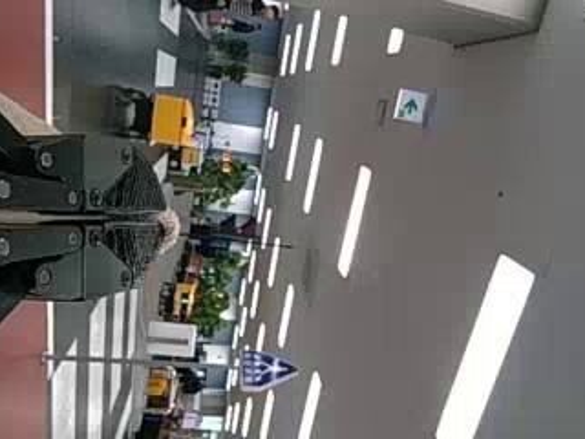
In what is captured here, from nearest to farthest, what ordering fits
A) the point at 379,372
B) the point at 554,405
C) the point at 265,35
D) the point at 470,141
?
the point at 554,405 → the point at 470,141 → the point at 379,372 → the point at 265,35

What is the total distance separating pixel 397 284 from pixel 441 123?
1.315 metres

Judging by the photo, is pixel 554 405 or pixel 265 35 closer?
pixel 554 405

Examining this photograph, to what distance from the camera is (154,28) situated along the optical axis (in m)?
5.651

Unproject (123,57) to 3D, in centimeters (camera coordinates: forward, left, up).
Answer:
(430.7, 184.2, 176.6)

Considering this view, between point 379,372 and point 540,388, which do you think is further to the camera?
point 379,372

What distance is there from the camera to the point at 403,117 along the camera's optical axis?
3031 mm

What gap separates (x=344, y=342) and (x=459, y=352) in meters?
2.067

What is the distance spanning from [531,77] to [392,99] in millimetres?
1870

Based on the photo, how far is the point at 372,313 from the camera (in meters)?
3.709

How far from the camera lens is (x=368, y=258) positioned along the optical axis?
393.5 centimetres

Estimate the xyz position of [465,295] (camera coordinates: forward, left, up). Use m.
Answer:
(2.365, -1.041, -0.458)

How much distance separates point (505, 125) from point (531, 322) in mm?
1078

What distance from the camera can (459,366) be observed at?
2.339 metres

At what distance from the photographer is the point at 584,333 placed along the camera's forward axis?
5.160 feet

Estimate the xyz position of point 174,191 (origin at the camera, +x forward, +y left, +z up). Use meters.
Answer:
(8.787, 2.603, 0.628)

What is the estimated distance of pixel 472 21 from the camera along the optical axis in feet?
6.969

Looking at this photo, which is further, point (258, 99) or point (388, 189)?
point (258, 99)

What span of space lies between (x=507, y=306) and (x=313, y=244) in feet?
14.133

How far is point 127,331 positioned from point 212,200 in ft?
12.169

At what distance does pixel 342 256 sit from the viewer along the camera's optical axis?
461.2 centimetres

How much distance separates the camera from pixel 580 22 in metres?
1.771

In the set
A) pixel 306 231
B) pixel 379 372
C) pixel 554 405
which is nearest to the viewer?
pixel 554 405
